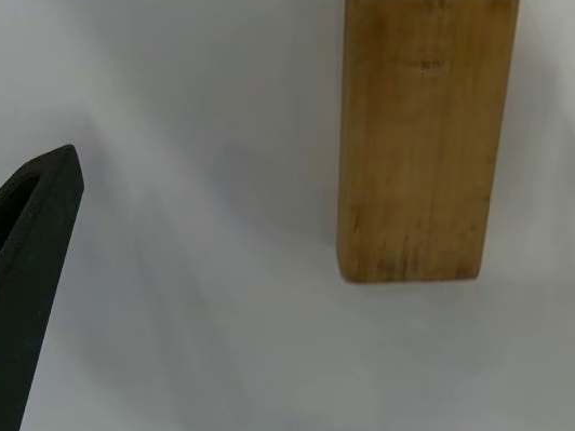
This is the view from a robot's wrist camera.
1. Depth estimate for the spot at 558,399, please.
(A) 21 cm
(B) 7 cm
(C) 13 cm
A
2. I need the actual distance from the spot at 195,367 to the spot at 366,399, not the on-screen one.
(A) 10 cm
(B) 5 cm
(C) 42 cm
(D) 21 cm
B
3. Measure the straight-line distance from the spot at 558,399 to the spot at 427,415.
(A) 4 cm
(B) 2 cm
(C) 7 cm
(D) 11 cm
A
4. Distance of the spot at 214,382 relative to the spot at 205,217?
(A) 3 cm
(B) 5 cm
B
